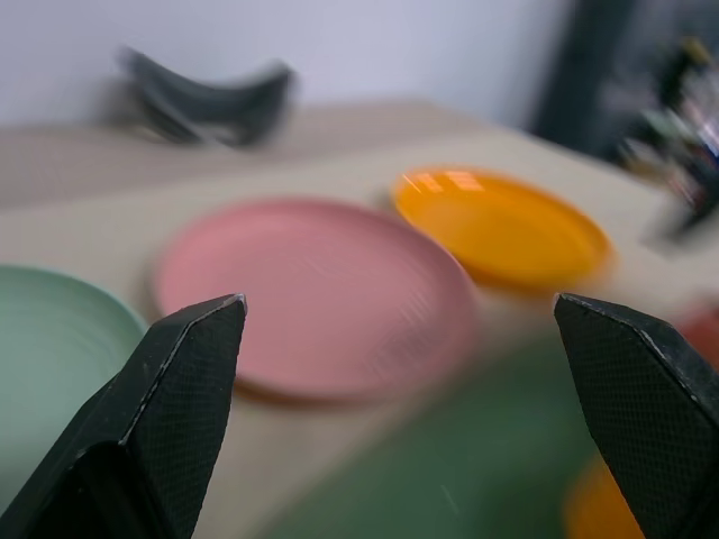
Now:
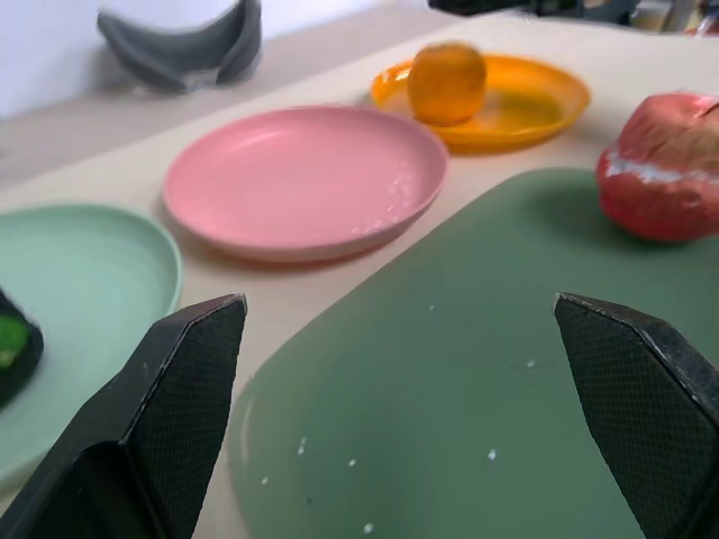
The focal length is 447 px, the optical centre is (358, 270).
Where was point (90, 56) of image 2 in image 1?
[103, 85]
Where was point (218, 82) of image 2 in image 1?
[234, 143]
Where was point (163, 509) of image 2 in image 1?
on the gripper
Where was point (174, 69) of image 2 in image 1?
[190, 118]
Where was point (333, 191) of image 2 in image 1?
[341, 308]
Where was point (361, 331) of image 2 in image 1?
[357, 518]
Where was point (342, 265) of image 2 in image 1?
[342, 412]
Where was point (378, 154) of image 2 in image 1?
[392, 271]
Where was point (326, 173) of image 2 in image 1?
[336, 283]
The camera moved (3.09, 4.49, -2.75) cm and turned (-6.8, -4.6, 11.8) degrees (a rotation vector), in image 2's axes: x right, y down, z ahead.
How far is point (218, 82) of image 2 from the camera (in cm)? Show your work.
Same point in image 1: (234, 143)
Lens distortion: small
Without the rotation = (234, 143) rotated by (6.8, 4.6, -11.8) degrees = (239, 113)
Parallax in y = 113 − 82 = 31 px
Pixels from centre = 113 − 270 = -157 px
Depth = (focal length × move down − pixels from centre × move ahead) / parallax = (447 × 4.49 − (-157) × (-2.75)) / 31 = (2007.03 − 431.75) / 31 = 1575.28 / 31 = 50.8 cm
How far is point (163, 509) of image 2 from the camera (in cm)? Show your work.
Same point in image 1: it moves with the camera, so can't triangulate
Depth ≈ 6.2 cm
